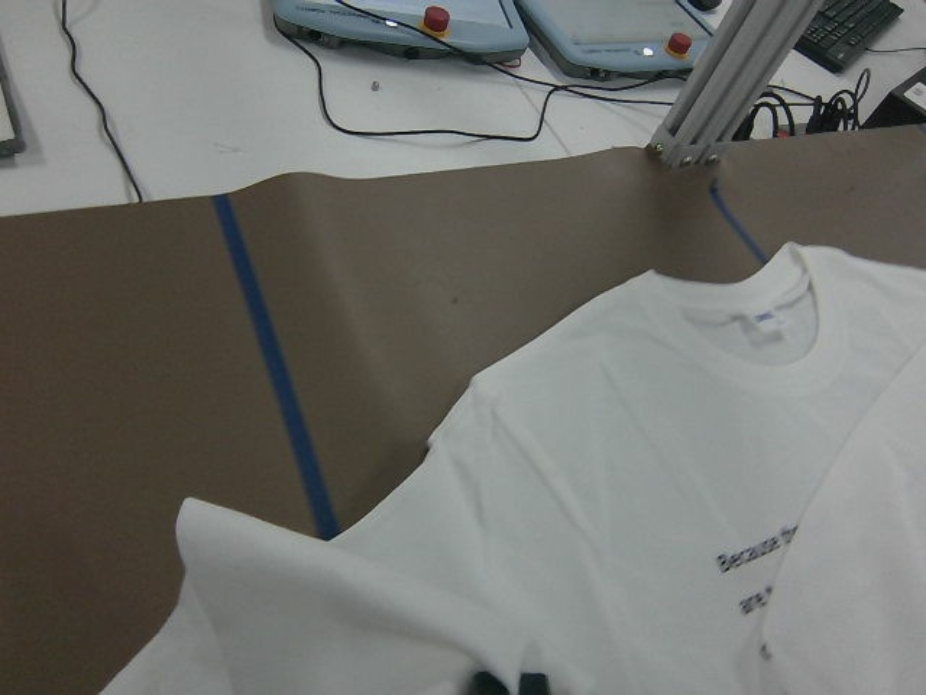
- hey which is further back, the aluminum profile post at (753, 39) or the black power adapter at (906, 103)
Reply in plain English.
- The black power adapter.
